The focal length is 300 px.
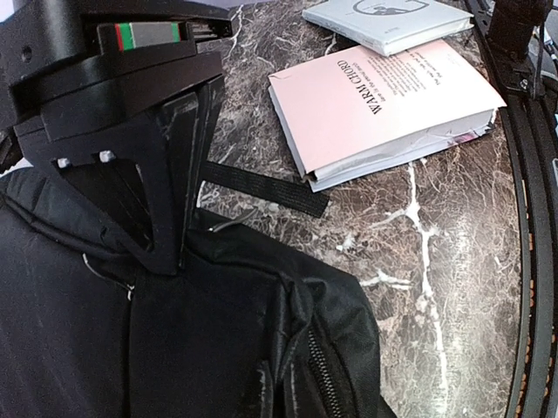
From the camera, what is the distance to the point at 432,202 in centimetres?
25.1

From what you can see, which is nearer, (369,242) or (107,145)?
(107,145)

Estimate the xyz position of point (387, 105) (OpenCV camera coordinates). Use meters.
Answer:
(0.108, -0.097, 0.252)

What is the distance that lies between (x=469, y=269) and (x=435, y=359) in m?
0.082

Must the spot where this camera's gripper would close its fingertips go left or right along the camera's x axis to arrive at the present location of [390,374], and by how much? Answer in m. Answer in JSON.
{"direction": "right", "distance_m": 0.093}

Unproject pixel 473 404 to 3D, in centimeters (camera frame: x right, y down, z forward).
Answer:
(16.6, 15.9, 16.9)

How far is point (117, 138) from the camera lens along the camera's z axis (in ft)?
0.217

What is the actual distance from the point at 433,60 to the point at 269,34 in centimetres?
26.6

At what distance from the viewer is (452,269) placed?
0.728 ft

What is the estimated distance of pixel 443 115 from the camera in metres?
0.230

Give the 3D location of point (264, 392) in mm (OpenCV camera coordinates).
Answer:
(-2, 48, 69)

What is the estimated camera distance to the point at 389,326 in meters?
0.219

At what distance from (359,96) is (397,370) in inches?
9.78

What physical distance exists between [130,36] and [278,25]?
46.5 cm

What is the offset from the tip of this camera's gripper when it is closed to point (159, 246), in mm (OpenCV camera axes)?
(-45, -40, 15)

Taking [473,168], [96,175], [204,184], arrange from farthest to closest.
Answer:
1. [204,184]
2. [473,168]
3. [96,175]

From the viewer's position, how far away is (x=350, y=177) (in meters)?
0.268

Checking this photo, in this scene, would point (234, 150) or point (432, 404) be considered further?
point (234, 150)

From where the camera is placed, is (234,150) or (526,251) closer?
(526,251)

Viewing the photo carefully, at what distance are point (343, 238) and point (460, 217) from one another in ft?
0.371

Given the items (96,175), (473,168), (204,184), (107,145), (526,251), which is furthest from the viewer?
(204,184)

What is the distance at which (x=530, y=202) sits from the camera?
0.219m

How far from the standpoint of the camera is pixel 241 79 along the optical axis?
386 mm

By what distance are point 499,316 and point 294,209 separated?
0.708 feet

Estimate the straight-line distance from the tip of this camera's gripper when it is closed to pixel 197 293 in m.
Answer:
0.062

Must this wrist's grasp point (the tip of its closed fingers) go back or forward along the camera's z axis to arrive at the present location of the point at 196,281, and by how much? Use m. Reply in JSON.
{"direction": "forward", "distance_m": 0.047}

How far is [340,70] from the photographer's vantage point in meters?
0.294
